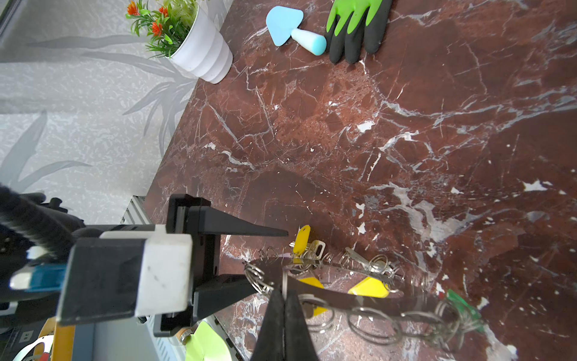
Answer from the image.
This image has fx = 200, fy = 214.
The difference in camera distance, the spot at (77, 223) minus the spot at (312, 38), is -17.0 centimetres.
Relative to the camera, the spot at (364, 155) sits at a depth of 25.7 centimetres.
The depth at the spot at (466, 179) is 19.4 centimetres.
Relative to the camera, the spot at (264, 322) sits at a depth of 7.1 centimetres.
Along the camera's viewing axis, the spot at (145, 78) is 59.4 centimetres out.
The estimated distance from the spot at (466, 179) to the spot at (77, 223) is 33.4 centimetres.
